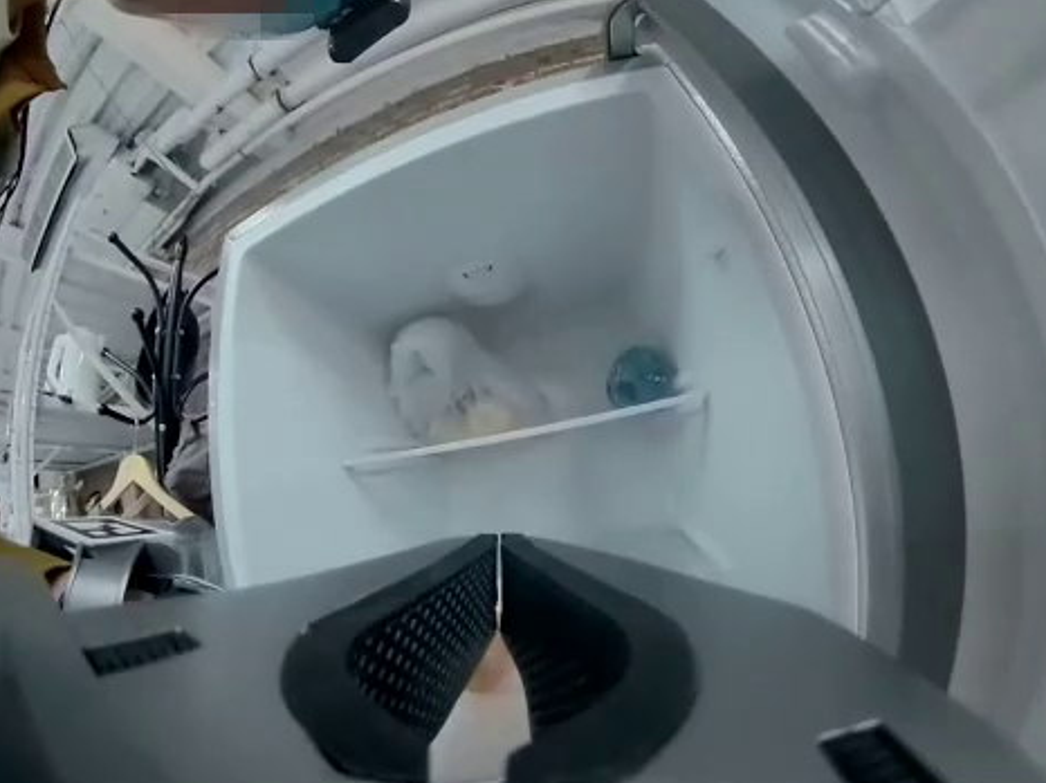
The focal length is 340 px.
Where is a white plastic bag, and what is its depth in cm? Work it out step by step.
Position in the image: (450, 391)
Opposite edges: (393, 343), (498, 431)
Size in pixels = √((498 - 393)² + (431 - 343)²) = 137 px
Actual size ≈ 21.0 cm
Distance = focal length · actual size / size in pixels = 340 · 21.0 / 137 = 52.1 cm
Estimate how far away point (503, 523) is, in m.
0.59
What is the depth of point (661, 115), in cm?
20.6
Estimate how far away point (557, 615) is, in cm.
7.3
